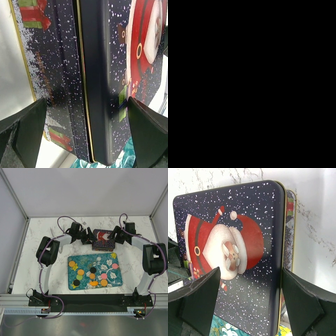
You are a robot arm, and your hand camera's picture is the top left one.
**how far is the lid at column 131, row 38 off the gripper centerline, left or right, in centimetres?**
3.3 cm right

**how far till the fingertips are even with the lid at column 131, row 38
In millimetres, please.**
about 26 mm

